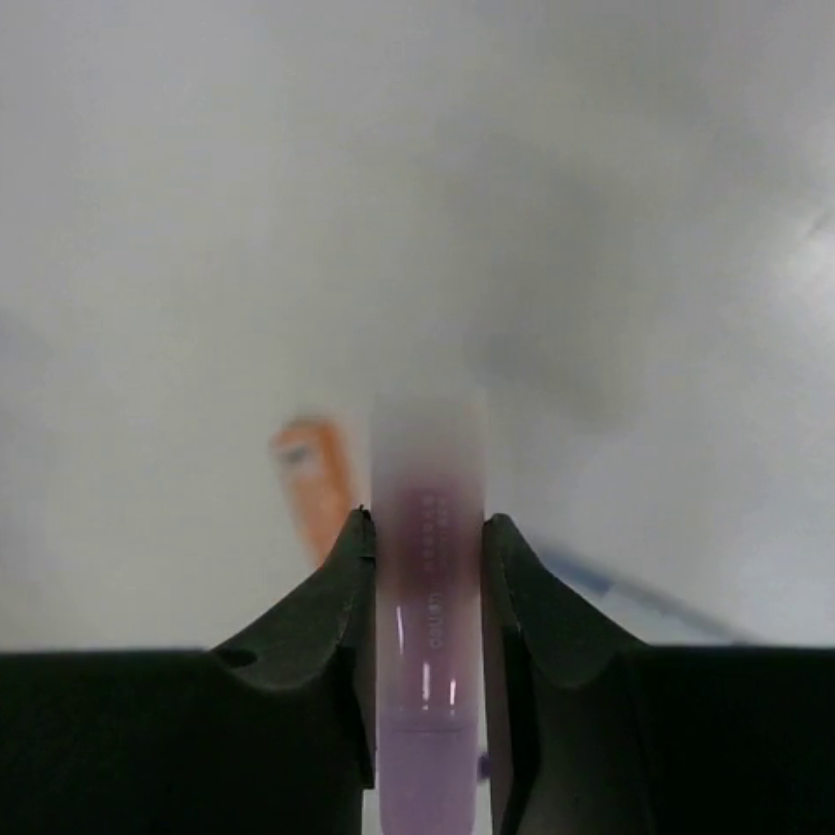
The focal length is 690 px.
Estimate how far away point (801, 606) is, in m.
0.240
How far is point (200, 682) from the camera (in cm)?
3.3
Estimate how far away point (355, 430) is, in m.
0.278
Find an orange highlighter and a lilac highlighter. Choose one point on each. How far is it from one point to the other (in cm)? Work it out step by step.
Orange highlighter: at (308, 447), depth ≈ 28.5 cm
Lilac highlighter: at (428, 500), depth ≈ 14.5 cm
Offset across the image ≈ 5.4 cm
Depth offset = 28.5 − 14.5 = 14.0 cm
Total distance = √(offset across the image² + depth offset²) = √(5.4² + 14.0²) = 15.0 cm
